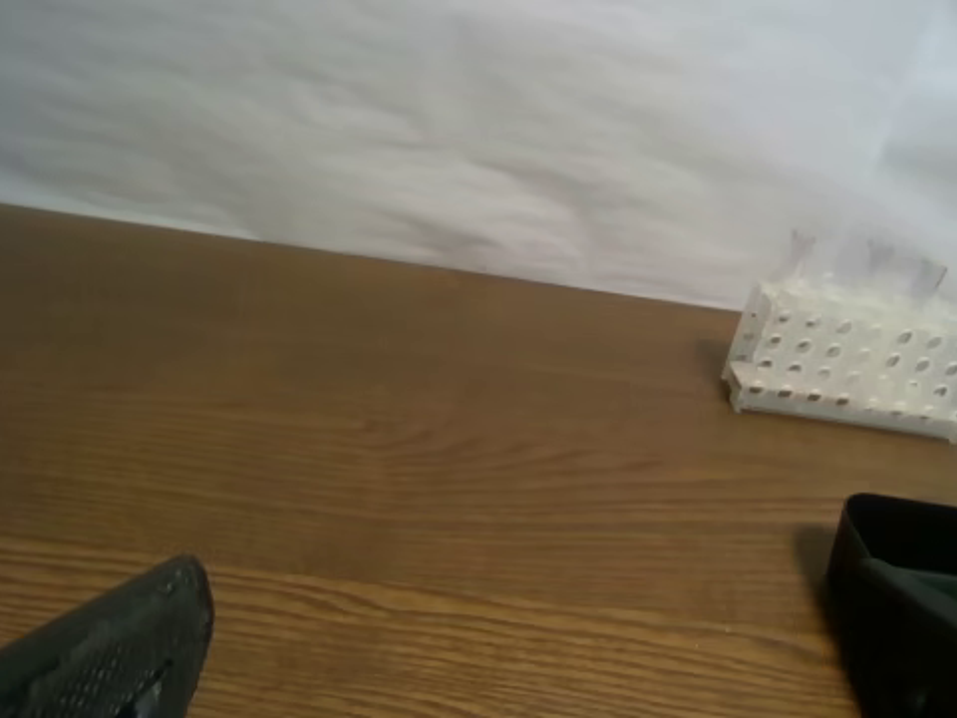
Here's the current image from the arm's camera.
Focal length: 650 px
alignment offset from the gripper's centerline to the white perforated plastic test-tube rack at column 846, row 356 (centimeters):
right by 21.0 and down by 12.8
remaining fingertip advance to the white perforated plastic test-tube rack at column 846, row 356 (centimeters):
35.6
